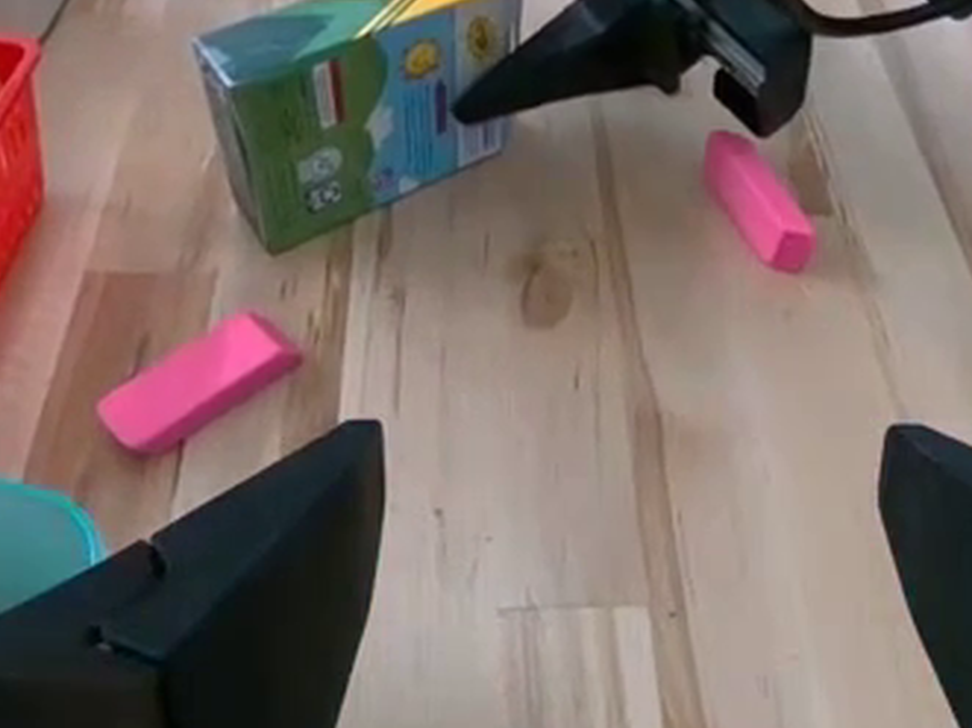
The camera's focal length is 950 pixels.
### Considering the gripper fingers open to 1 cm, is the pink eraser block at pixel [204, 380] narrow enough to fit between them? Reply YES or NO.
NO.

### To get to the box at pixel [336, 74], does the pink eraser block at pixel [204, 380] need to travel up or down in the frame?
Up.

